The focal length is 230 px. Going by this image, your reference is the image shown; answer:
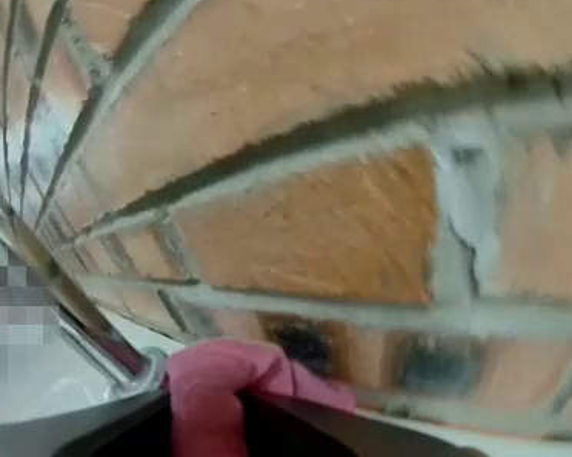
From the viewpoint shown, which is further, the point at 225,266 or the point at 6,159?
the point at 6,159

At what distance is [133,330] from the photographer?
0.813 feet

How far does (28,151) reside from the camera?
0.498ft

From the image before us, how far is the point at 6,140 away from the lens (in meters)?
0.167

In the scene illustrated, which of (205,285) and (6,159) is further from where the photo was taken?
(6,159)

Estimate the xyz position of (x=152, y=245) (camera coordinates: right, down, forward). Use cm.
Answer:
(-8.6, 0.9, 13.5)

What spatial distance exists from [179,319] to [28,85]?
0.780 feet

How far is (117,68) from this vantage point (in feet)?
0.250

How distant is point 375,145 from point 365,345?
8.2 centimetres

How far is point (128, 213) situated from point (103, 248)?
0.093 metres

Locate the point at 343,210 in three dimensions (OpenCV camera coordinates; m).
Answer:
(0.019, -0.006, 0.078)

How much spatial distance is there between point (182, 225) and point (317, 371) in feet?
0.371

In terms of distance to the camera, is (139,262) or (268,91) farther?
(139,262)

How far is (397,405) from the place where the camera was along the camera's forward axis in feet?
0.350

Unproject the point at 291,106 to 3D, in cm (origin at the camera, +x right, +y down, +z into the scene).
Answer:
(0.3, -3.6, 6.9)

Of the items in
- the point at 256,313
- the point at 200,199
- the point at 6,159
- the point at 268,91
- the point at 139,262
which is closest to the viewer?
the point at 268,91

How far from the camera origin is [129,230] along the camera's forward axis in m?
0.138

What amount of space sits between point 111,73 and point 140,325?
0.935 feet

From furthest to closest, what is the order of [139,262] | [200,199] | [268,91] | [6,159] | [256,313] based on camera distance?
[6,159], [139,262], [256,313], [200,199], [268,91]

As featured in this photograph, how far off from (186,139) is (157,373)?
0.117 meters

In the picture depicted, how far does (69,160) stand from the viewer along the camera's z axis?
0.126 metres

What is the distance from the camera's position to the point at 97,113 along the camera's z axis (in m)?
0.093

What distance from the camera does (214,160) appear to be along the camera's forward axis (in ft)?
0.285
